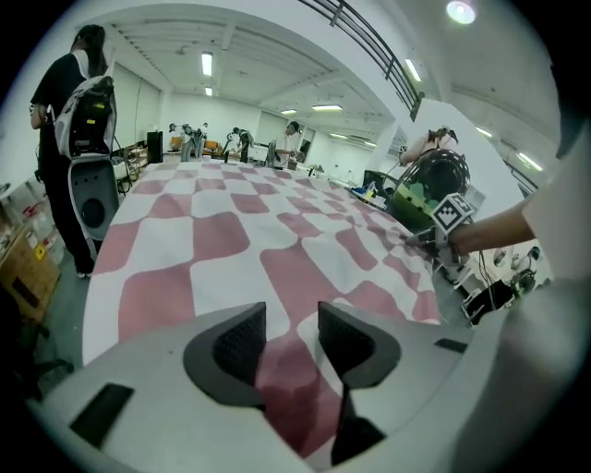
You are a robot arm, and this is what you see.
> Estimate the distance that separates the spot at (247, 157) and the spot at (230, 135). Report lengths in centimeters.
183 cm
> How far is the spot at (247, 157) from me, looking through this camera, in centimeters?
464 cm
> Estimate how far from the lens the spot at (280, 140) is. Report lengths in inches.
88 in
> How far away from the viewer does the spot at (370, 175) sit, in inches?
84 in
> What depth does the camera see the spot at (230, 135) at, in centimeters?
286 cm
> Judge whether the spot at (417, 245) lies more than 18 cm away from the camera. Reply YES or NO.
YES
